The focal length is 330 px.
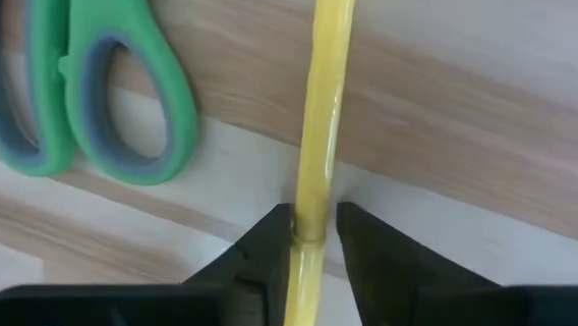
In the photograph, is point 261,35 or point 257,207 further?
point 257,207

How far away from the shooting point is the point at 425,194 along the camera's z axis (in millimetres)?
96

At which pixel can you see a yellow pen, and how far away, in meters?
(325, 96), 0.081 meters

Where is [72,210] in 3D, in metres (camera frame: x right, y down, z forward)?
(-0.074, 0.016, 0.111)

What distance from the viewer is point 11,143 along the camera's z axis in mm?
99

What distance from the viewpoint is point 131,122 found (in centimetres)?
9.2

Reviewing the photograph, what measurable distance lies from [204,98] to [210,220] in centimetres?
4.1

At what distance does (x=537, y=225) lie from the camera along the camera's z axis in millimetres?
97

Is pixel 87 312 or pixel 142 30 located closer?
pixel 87 312

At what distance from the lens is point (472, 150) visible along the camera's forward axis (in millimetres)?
89

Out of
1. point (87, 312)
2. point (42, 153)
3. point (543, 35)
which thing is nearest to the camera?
point (87, 312)

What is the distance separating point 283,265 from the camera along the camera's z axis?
78 millimetres

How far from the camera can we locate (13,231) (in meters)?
0.118

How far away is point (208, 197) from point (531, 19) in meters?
0.096

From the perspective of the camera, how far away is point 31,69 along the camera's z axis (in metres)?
0.087

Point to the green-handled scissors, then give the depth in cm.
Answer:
[72,88], 8.8 cm

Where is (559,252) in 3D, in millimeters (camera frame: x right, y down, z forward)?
(82, 27, 100)

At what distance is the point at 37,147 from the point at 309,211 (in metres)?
0.087
